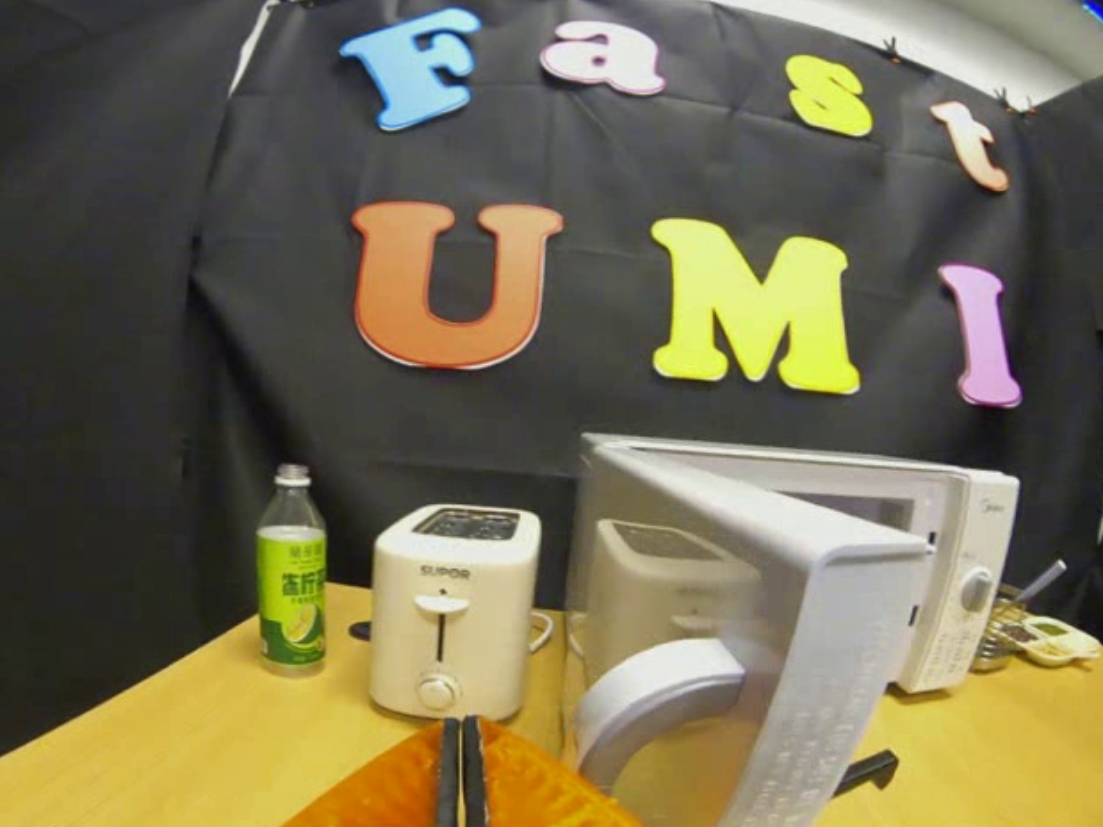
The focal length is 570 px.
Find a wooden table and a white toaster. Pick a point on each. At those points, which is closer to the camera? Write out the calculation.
Wooden table: pixel (109, 794), depth ≈ 23.9 cm
White toaster: pixel (453, 635), depth ≈ 38.9 cm
Depths: 23.9 < 38.9
Closer to the camera: wooden table
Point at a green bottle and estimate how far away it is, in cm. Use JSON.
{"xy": [291, 571], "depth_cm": 44.5}
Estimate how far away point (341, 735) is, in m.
0.368
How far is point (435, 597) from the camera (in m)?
0.387
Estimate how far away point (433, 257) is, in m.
0.790
